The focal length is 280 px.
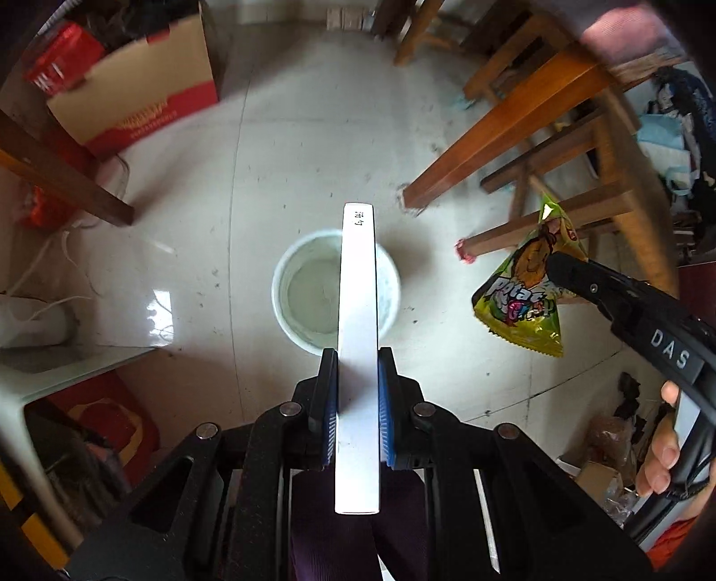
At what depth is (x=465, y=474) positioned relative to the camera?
5.0 cm

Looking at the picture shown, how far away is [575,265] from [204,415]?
2.094 ft

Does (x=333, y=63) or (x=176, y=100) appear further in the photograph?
(x=333, y=63)

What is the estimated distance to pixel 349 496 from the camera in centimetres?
8.1

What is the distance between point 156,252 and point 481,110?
1.008 metres

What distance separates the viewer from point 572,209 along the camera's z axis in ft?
0.994

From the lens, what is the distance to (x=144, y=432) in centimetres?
38.3

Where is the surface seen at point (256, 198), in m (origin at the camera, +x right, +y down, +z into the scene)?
(-0.214, -0.188, 0.529)

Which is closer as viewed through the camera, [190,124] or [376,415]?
[376,415]

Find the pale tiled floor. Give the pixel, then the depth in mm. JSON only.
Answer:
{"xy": [286, 147], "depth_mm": 549}

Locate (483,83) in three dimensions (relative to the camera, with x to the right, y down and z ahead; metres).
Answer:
(0.340, -0.559, 0.538)

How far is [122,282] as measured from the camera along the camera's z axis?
0.444 metres

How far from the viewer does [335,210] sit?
0.566 m

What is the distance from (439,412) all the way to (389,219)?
55.4 cm

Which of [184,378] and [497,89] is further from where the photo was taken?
[497,89]

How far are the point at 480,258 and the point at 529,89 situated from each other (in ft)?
1.575

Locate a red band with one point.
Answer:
(183, 107)

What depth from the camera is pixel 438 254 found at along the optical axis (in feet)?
2.018

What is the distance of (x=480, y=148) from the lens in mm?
320
